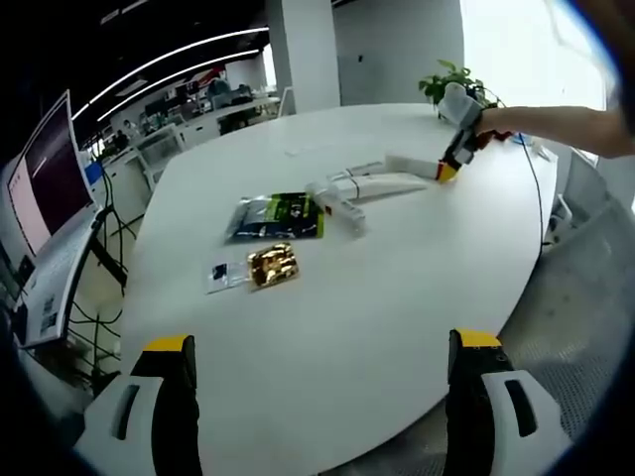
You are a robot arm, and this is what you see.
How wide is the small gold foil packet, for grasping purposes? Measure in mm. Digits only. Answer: 63
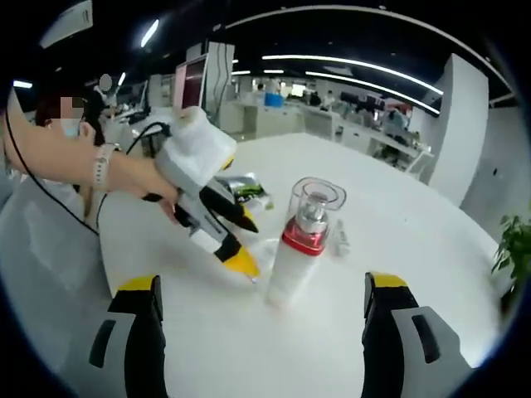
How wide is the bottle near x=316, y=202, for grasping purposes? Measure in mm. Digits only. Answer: 35
